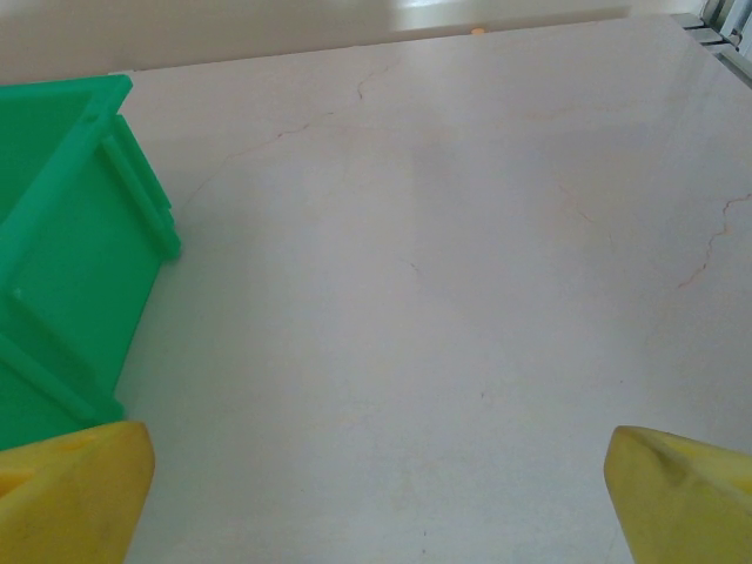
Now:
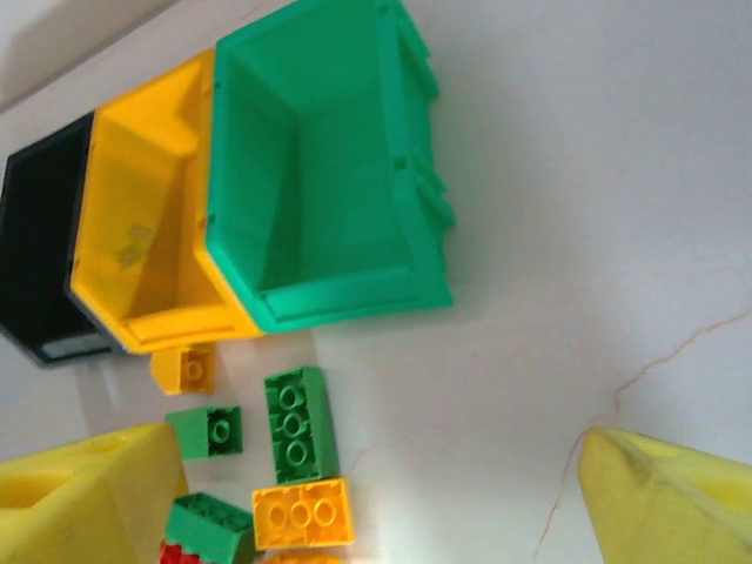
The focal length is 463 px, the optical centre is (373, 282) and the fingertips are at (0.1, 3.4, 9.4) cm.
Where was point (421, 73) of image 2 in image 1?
[145, 217]
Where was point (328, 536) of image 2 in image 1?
out of view
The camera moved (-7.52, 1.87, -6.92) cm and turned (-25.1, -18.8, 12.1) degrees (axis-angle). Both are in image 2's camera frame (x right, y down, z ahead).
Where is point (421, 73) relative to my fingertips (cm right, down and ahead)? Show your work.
In image 1: (145, 217)
Lens distortion: small
Corrected for the turn = (145, 217) rotated by (25.1, 18.8, -12.1) degrees = (264, 41)
Parallax in x = 264 - 421 = -157 px
Pixels from centre = 264 - 373 = -109 px
Depth = (focal length · move right - pixels from centre · move ahead) / parallax = (463 · (-7.52) - (-109) · (-6.92)) / (-157) = (-3481.76 - 754.28) / (-157) = -4236.04 / (-157) = 27.0 cm
Right of the camera = (x - centre x) · depth / focal length = (421 - 373) · 27.0 / 463 = 2.8 cm
Down from the camera = (y - centre y) · depth / focal length = (73 - 282) · 27.0 / 463 = -12.2 cm
Offset = (right, down, depth) - fingertips = (2.8, -12.2, 27.0) - (0.1, 3.4, 9.4) = (2.7, -15.6, 17.6) cm
Between the fingers? no
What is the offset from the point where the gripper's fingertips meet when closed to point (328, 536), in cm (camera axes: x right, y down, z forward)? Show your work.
In image 1: out of view, so can't triangulate
Depth ≈ 24.7 cm
Right of the camera = (x - centre x) · depth / focal length = (328 - 373) · 24.7 / 463 = -2.4 cm
Down from the camera = (y - centre y) · depth / focal length = (536 - 282) · 24.7 / 463 = 13.6 cm
Offset = (right, down, depth) - fingertips = (-2.4, 13.6, 24.7) - (0.1, 3.4, 9.4) = (-2.5, 10.2, 15.3) cm
Between the fingers? no
